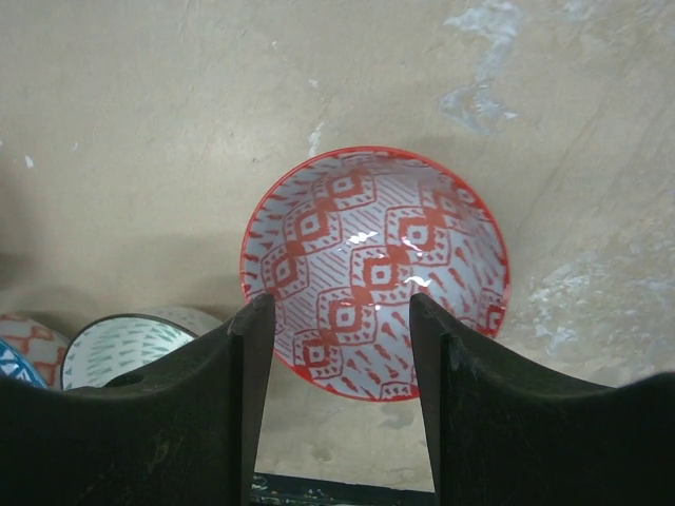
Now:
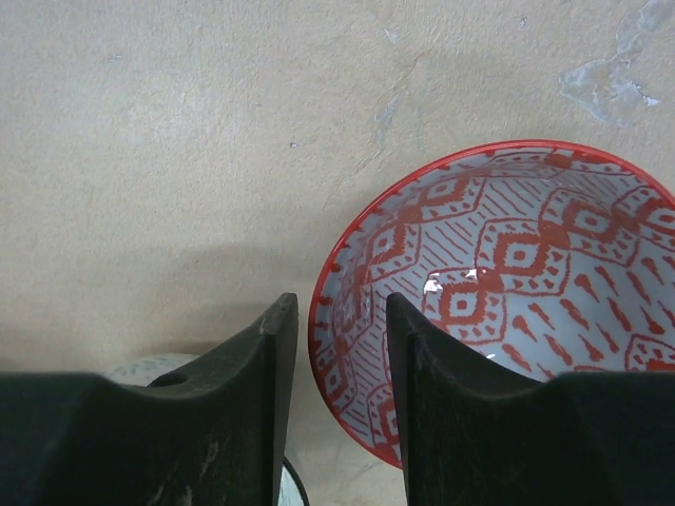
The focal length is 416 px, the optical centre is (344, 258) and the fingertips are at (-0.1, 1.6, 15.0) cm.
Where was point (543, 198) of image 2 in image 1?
[417, 190]
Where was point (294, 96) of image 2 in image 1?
[254, 127]
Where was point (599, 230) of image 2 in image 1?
[454, 210]
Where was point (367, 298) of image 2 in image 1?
[302, 266]
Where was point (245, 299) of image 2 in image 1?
[230, 272]
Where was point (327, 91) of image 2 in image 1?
[275, 122]
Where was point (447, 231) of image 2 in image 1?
[360, 217]
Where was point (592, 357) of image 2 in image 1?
[465, 310]
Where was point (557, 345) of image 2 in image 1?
[447, 303]
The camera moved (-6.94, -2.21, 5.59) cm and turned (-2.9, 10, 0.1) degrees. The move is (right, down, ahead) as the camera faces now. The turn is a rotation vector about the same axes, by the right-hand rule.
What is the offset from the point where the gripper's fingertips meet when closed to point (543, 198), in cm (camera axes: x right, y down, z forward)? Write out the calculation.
Match in image 1: (417, 190)
Lens distortion: small
Corrected for the turn = (417, 190) rotated by (2.9, -10, -0.1) degrees = (344, 169)
Parallax in x = 344 − 543 = -199 px
Pixels from centre = 344 − 344 = 0 px
Depth = (focal length × move right − pixels from centre × move ahead) / parallax = (416 × (-6.94) − 0 × 5.59) / (-199) = (-2887.04 − 0) / (-199) = -2887.04 / (-199) = 14.5 cm
Right of the camera = (x − centre x) × depth / focal length = (543 − 344) × 14.5 / 416 = 6.9 cm
Down from the camera = (y − centre y) × depth / focal length = (198 − 258) × 14.5 / 416 = -2.1 cm
Offset = (right, down, depth) − fingertips = (6.9, -2.1, 14.5) − (-0.1, 1.6, 15.0) = (7.0, -3.7, -0.5) cm
Would closing now pinch that exact spot? no
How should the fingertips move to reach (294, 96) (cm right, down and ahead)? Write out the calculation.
Match in image 1: (254, 127)
Lens distortion: small
Corrected for the turn = (254, 127) rotated by (2.9, -10, -0.1) degrees = (171, 95)
Parallax in x = 171 − 294 = -123 px
Pixels from centre = 171 − 344 = -173 px
Depth = (focal length × move right − pixels from centre × move ahead) / parallax = (416 × (-6.94) − (-173) × 5.59) / (-123) = (-2887.04 − (-967.07)) / (-123) = -1919.97 / (-123) = 15.6 cm
Right of the camera = (x − centre x) × depth / focal length = (294 − 344) × 15.6 / 416 = -1.9 cm
Down from the camera = (y − centre y) × depth / focal length = (96 − 258) × 15.6 / 416 = -6.1 cm
Offset = (right, down, depth) − fingertips = (-1.9, -6.1, 15.6) − (-0.1, 1.6, 15.0) = (-1.8, -7.7, 0.6) cm
Would closing now pinch that exact spot? no
